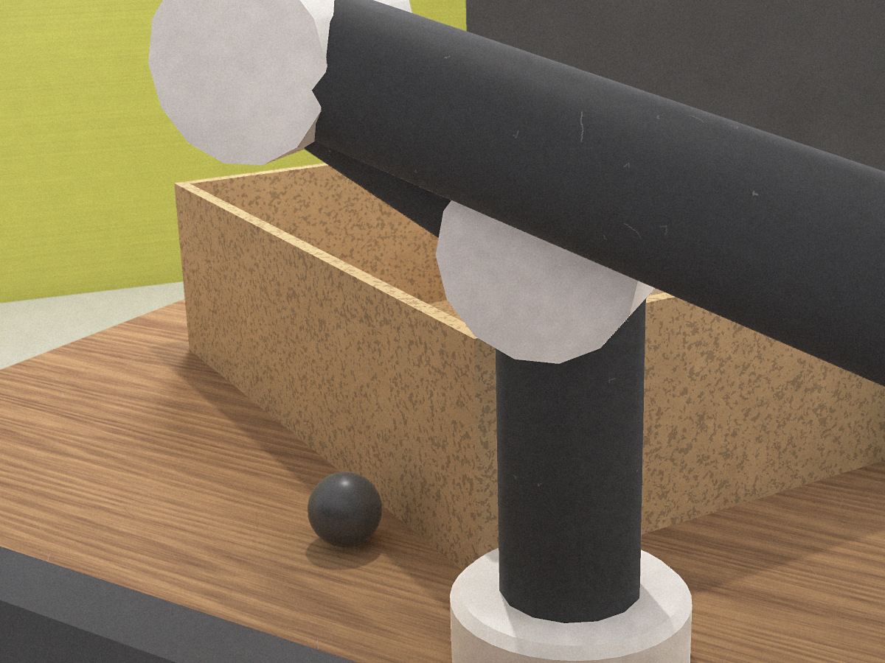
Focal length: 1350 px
[request] In terms of depth, which comes first from the camera: the ball at 344,509 or the surface at 175,244?
[reply] The ball at 344,509.
[request] The surface at 538,264 vs the surface at 785,367: is the first one nearer the camera? Return a boolean.
[reply] True
[request] Say the depth of the surface at 452,386.
[reply] Approximately 61.5 cm.
[request] Which is nearer to us in this shot, the surface at 511,648 or the surface at 647,477?
[reply] The surface at 511,648.
[request] Can you tell how far the surface at 480,174 is from the camera?
[reply] Approximately 44.4 cm.
[request] how far away is the ball at 344,509 from the surface at 538,264
[reply] Approximately 22.2 cm.
